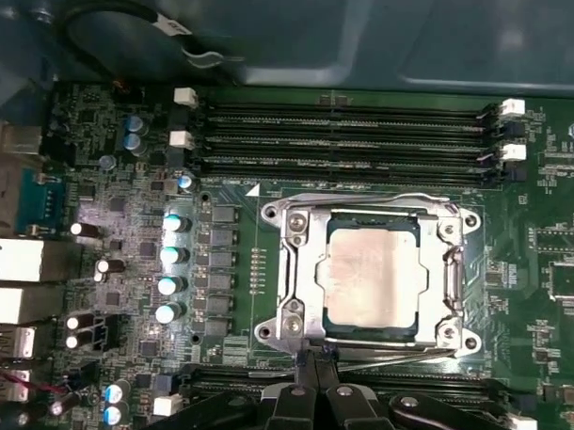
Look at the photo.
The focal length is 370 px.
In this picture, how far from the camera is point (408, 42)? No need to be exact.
15 cm
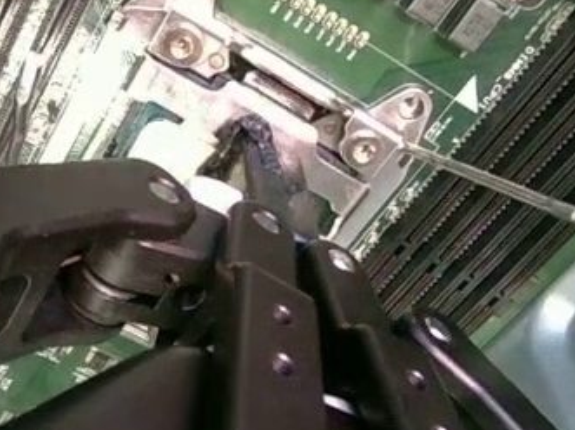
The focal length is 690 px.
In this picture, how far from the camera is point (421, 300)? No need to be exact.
19 cm
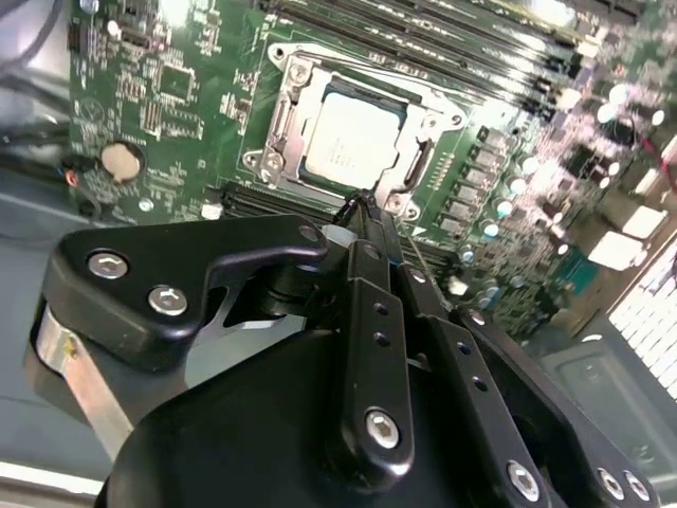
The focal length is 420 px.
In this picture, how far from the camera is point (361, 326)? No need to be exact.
9 cm
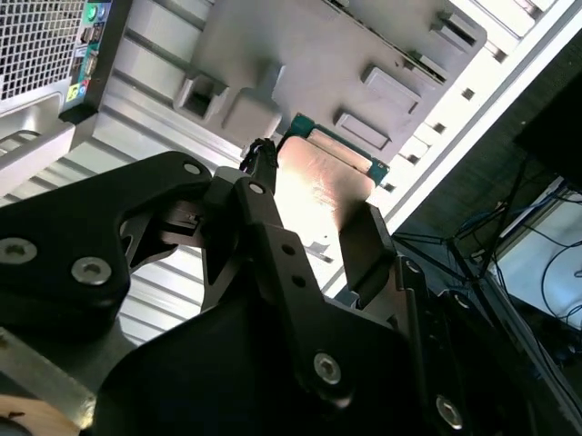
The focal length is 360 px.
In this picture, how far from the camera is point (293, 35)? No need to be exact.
31 cm
